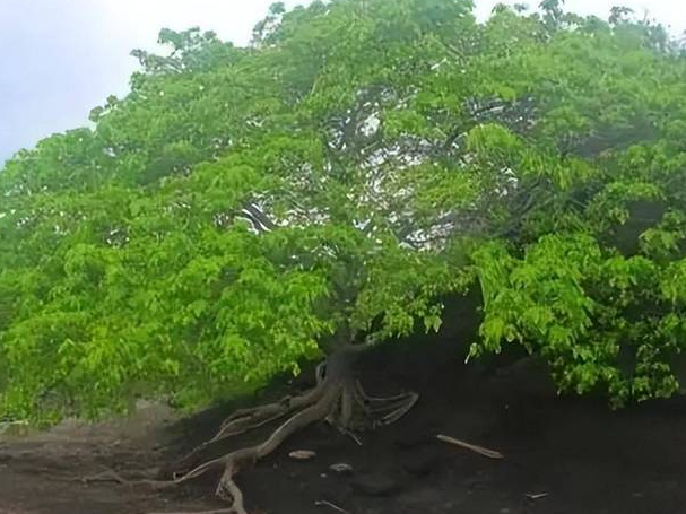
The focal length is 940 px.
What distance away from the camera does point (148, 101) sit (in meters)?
12.7

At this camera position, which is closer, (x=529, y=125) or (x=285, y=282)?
(x=285, y=282)

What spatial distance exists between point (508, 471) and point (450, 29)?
237 inches

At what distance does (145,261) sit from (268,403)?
687 centimetres

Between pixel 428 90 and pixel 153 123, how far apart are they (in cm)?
351

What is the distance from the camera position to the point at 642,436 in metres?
13.1

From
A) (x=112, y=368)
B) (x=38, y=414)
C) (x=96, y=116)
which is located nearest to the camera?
(x=112, y=368)

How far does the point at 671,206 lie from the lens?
11564mm

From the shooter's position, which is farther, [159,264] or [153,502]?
[153,502]

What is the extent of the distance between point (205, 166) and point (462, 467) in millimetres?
5590

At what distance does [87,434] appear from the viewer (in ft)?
60.7

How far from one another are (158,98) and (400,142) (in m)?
3.33

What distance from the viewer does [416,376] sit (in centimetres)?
1581

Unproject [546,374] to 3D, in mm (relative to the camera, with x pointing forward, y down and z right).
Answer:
(14690, 1830, 3167)

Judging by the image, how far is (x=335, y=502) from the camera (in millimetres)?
12508

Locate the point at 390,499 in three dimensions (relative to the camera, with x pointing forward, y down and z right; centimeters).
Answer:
(1243, 321, 63)

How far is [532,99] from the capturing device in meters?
12.3

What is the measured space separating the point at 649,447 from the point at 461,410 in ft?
9.80

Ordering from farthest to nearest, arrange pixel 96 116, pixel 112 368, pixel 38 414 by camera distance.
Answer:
1. pixel 96 116
2. pixel 38 414
3. pixel 112 368

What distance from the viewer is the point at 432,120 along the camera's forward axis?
1178 centimetres

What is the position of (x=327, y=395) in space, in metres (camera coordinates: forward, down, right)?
(14.37, 2.13, -0.24)

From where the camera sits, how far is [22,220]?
1191 cm

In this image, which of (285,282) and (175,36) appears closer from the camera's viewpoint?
(285,282)
